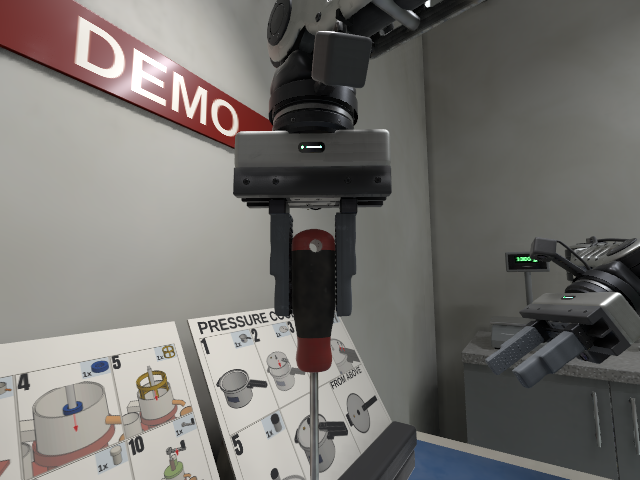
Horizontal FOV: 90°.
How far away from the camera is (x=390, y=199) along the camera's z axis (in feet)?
4.51

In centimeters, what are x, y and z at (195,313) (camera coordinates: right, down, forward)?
(-20.4, 12.0, 52.6)

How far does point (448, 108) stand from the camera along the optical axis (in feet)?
6.48

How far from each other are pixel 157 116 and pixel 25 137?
173 mm

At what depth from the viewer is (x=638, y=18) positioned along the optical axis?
1538mm

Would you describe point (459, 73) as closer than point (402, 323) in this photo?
No

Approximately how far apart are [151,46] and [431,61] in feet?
6.66

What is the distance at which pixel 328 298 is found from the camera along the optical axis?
0.741 feet

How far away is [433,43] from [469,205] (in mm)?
1089

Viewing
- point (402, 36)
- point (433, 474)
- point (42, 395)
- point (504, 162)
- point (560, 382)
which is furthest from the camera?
point (504, 162)

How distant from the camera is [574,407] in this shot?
3.642ft

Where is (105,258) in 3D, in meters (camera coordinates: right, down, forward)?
(-0.279, 0.024, 0.418)

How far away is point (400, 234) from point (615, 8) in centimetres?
157.1

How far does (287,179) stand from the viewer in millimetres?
225

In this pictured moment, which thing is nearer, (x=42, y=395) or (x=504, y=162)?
(x=42, y=395)

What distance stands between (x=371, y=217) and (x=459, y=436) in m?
1.44

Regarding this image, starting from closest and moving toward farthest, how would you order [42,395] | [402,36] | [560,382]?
[402,36] → [42,395] → [560,382]

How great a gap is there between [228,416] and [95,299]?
0.741ft

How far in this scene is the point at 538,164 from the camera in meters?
1.70

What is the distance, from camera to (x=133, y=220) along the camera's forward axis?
0.45 meters

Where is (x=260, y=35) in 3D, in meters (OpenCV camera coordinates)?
(-0.132, -0.453, 0.712)

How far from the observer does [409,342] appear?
4.825 feet

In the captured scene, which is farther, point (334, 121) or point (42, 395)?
point (42, 395)
